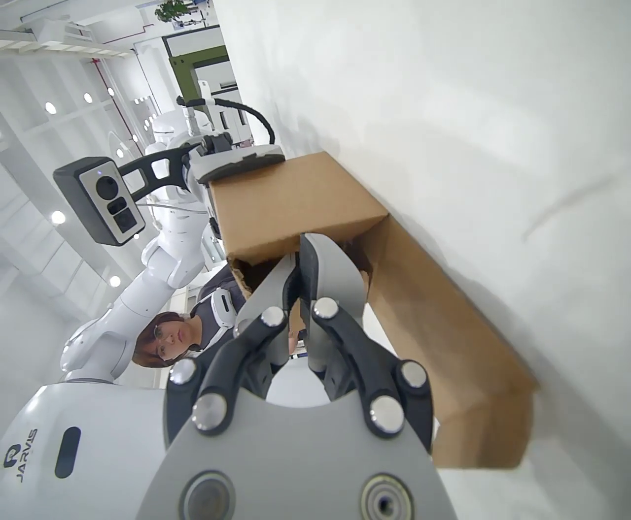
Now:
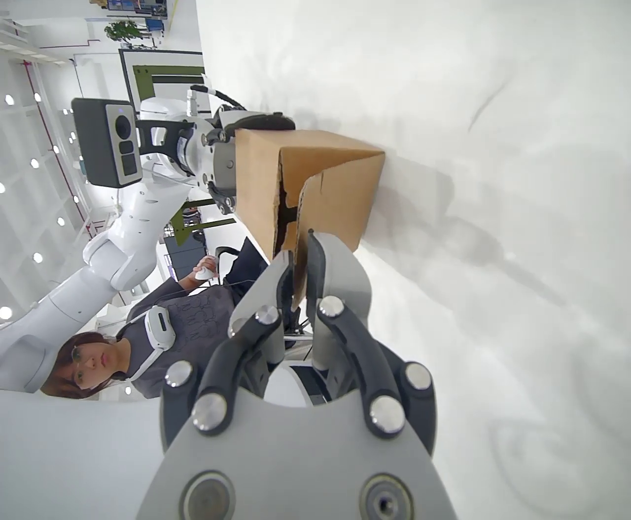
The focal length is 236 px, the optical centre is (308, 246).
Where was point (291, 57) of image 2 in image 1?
[281, 47]
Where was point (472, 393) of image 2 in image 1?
out of view
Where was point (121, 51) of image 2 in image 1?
[165, 38]
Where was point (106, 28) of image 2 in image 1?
[156, 11]
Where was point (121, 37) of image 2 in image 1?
[170, 17]
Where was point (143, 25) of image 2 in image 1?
[189, 0]
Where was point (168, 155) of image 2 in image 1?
[176, 185]
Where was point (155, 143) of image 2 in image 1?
[159, 176]
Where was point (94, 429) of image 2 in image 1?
[158, 417]
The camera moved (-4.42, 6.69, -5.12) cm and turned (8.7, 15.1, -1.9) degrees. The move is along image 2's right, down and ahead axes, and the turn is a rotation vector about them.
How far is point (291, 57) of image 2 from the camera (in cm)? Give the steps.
Match in image 1: (281, 47)
Lens distortion: too large to triangulate
Depth ≈ 23.0 cm
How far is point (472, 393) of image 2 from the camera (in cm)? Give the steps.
Match in image 1: out of view, so can't triangulate
Depth ≈ 14.7 cm
